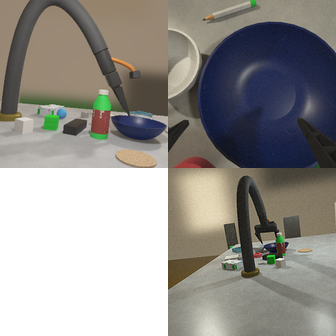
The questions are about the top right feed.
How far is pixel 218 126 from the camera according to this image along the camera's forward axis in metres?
0.14

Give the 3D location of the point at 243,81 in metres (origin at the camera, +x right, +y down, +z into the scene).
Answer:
(-0.013, -0.004, 0.182)

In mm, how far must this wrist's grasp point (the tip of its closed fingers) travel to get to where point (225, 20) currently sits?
176

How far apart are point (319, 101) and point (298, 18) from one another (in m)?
0.14

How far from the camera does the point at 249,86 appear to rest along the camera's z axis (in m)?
0.18

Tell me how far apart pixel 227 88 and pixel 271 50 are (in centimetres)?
8.3

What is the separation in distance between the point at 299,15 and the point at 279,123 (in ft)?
0.61

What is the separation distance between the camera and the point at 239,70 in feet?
0.59

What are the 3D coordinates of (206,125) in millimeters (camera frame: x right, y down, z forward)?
(-48, 44, 131)

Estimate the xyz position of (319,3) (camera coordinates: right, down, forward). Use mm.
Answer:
(121, -143, 209)

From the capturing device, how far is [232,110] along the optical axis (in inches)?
6.55

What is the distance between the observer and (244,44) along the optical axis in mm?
165

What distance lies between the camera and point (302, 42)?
0.16m

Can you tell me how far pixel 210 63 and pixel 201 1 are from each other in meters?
0.14

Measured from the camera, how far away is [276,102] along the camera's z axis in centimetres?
17.5

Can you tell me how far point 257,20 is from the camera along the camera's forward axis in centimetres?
20.7

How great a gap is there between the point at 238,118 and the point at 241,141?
0.097 feet

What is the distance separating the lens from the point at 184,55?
0.19 m

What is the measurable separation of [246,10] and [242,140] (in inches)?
8.15
